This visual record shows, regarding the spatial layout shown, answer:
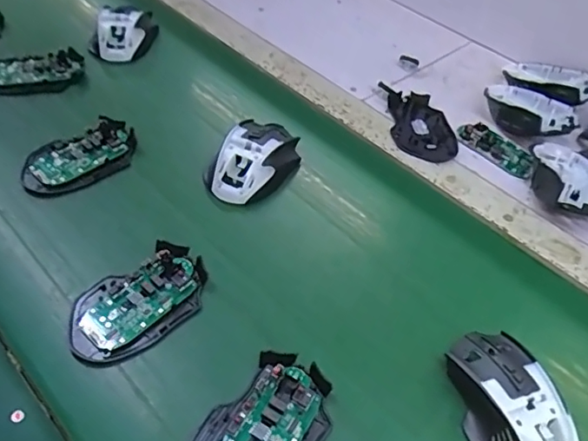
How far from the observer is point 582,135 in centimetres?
63.5

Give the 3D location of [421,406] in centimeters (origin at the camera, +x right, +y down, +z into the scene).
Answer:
(9.5, 13.8, 39.6)

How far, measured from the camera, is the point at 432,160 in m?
0.589

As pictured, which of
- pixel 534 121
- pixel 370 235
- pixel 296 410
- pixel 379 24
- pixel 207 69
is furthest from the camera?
pixel 379 24

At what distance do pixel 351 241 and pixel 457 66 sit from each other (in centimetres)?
36.0

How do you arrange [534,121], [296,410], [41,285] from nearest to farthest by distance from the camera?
[296,410] → [41,285] → [534,121]

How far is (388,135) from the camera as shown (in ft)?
2.011

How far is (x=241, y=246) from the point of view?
1.552 feet

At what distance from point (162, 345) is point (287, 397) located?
107 millimetres

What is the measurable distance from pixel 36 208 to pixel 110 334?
0.501ft

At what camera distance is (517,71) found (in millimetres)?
687

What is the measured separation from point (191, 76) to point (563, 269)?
1.511ft

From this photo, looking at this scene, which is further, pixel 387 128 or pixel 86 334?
pixel 387 128

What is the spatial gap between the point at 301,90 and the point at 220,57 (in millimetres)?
121

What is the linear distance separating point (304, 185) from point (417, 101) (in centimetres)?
20.5

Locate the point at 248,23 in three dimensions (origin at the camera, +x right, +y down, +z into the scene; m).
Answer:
(-0.063, -0.272, 0.740)

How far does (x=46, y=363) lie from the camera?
0.396 meters

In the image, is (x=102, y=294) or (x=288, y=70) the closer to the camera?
(x=102, y=294)

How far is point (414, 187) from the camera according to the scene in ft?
1.820

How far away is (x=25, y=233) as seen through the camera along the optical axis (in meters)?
0.464

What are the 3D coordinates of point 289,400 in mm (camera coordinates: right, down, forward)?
(-3, 128, 380)

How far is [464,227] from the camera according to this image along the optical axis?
52.5 centimetres

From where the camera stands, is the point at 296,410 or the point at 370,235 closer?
the point at 296,410
